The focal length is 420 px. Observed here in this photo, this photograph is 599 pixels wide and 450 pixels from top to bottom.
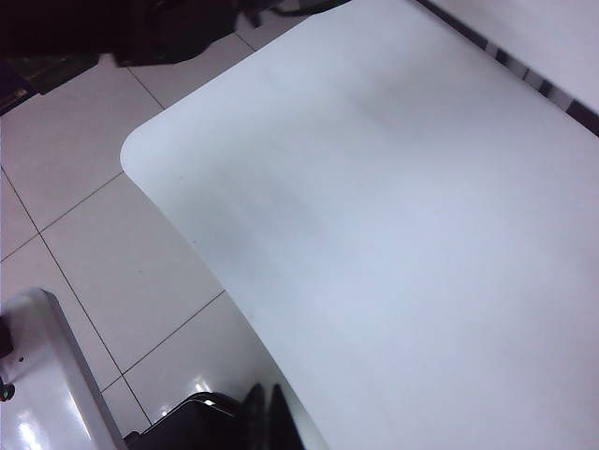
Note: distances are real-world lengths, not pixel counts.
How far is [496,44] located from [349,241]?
0.354 metres

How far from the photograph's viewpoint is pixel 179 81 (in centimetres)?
161.8

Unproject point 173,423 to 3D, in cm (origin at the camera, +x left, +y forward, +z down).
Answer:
(30.1, 98.2, 45.8)

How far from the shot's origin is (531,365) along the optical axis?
408 millimetres

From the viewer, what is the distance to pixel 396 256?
468 millimetres

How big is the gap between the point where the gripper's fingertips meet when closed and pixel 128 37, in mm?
254

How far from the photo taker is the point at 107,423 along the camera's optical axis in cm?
48.3

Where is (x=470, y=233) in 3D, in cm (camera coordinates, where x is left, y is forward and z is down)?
(-18.1, 46.7, 1.1)

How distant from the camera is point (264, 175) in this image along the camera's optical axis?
1.746ft

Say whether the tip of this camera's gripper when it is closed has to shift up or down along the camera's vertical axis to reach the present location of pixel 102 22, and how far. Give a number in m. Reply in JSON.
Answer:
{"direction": "up", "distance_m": 0.158}

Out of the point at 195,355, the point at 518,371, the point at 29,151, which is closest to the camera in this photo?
the point at 518,371

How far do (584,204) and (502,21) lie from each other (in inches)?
10.43

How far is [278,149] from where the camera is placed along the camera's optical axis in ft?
1.788

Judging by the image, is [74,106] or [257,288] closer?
[257,288]

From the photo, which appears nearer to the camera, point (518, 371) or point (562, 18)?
point (518, 371)

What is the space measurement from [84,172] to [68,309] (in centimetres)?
49.3

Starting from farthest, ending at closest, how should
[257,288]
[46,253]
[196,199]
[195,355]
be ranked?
[46,253]
[195,355]
[196,199]
[257,288]

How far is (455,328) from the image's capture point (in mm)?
430

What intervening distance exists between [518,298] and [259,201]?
0.991 ft

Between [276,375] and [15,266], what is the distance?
959 mm

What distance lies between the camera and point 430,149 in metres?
0.516

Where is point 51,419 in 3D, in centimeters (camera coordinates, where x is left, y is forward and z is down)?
(28.5, 48.0, 22.0)

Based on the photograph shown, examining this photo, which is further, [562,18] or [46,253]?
[46,253]

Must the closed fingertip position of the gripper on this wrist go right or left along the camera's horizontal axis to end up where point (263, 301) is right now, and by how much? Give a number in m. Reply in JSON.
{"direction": "left", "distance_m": 0.036}

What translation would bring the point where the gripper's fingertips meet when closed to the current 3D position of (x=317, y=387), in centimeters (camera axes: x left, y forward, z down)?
(-2.2, 32.8, 12.5)

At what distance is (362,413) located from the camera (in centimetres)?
40.9

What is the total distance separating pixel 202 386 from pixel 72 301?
1.691 ft
